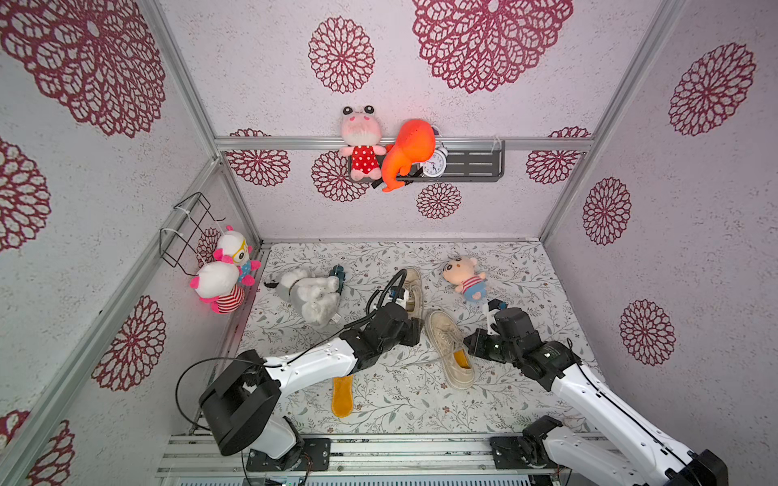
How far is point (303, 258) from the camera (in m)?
1.178
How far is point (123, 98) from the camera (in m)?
0.638
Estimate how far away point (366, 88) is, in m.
0.836
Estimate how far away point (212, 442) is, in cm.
78.5
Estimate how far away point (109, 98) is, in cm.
60.7
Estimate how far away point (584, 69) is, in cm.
80.9
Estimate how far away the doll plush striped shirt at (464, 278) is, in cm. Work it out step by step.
Physical size ~ 14.4 cm
Edge pixels: (444, 278), (485, 278)
Size in the image = 485 - 444 = 41 px
Focal length ~ 300 px
Depth = focal length * physical size / size in the image = 300 * 14.4 / 41 = 105.4 cm
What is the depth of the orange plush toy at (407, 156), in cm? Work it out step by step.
Physical size ~ 21.4 cm
Edge pixels: (390, 190), (424, 122)
Size in the image = sqrt((424 - 390)**2 + (190 - 122)**2) = 76 px
Depth = focal length * physical size / size in the image = 300 * 21.4 / 76 = 84.5 cm
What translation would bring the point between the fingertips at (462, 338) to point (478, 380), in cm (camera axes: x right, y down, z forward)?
6.2, 14.0, 6.9
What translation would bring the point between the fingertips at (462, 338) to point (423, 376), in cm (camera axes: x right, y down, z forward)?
-9.6, 13.1, 7.7
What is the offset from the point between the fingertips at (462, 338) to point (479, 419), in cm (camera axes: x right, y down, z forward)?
4.7, 22.0, 0.3
